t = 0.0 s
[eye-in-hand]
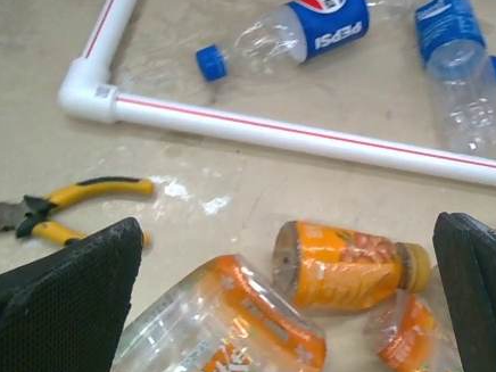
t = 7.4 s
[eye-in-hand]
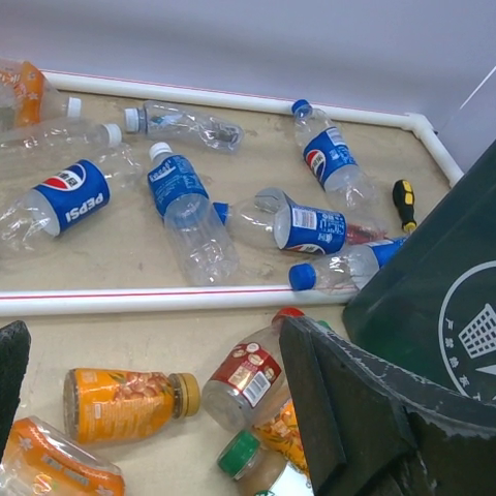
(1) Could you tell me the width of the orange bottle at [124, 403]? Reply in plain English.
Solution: 0.059 m
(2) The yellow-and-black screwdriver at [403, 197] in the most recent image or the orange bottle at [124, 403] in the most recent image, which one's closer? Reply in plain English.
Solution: The closer one is the orange bottle.
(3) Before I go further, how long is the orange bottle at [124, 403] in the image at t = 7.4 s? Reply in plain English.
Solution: About 0.120 m, I think.
